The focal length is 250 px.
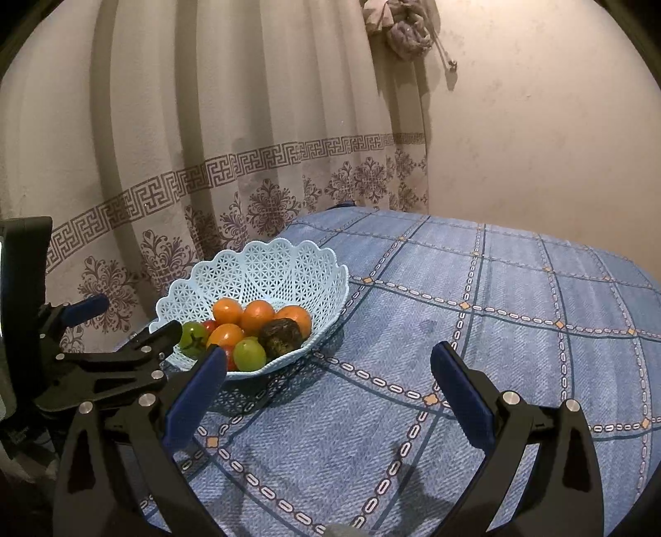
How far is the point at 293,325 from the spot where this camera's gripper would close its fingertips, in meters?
0.090

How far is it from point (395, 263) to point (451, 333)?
144 millimetres

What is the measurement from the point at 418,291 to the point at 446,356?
0.212 metres

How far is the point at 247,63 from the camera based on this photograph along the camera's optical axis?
14.56 inches

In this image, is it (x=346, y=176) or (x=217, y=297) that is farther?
(x=346, y=176)

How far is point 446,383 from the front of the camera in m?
0.090

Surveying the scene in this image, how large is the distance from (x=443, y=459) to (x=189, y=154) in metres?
0.526

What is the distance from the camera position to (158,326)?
0.722 ft

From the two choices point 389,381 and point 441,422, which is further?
point 389,381

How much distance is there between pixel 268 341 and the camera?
203 millimetres

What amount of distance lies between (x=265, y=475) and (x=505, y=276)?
35.9 cm

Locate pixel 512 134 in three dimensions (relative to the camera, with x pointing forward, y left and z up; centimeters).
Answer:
(71.6, -75.1, 56.4)

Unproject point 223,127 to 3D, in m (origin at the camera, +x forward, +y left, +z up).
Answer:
(0.349, 0.176, 0.242)

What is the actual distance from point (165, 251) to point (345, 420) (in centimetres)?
33.2

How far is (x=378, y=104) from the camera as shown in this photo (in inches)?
25.82

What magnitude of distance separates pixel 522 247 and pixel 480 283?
0.561 ft

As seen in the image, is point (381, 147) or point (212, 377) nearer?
point (212, 377)

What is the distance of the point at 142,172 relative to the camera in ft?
0.869

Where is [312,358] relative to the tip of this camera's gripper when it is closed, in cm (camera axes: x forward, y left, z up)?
(10.3, 1.6, -4.5)

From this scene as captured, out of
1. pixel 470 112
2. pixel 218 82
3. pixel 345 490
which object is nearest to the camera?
pixel 345 490

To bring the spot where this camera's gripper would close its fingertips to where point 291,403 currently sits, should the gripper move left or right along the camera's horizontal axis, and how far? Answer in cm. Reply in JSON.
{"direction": "left", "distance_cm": 3.3}

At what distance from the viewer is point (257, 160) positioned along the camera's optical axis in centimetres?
49.7

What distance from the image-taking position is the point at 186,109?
318 mm

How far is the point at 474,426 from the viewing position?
0.065 m

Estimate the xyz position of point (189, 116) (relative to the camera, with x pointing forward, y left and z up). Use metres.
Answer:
(0.325, 0.238, 0.266)

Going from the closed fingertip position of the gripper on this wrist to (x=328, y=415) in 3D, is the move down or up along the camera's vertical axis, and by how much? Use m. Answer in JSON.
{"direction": "down", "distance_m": 0.077}

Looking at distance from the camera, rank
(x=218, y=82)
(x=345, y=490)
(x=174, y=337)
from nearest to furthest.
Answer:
1. (x=345, y=490)
2. (x=174, y=337)
3. (x=218, y=82)
